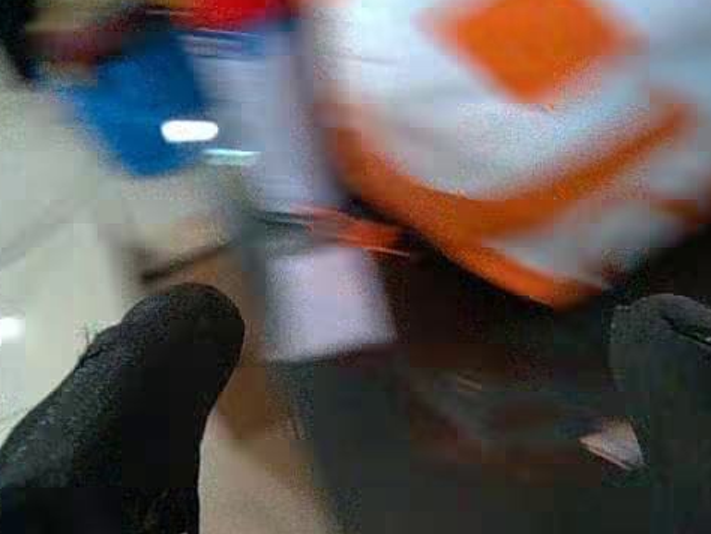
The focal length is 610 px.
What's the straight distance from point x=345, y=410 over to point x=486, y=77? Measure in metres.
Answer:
0.178 metres
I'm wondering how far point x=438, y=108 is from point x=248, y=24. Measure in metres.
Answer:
0.124 metres
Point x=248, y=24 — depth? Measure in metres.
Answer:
0.319 metres
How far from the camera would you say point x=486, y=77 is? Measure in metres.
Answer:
0.243 metres
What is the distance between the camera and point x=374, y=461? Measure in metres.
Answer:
0.297 metres
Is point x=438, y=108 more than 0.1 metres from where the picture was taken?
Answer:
yes
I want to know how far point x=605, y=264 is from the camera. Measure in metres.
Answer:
0.310 metres
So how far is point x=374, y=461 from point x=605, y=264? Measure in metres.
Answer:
0.153 metres
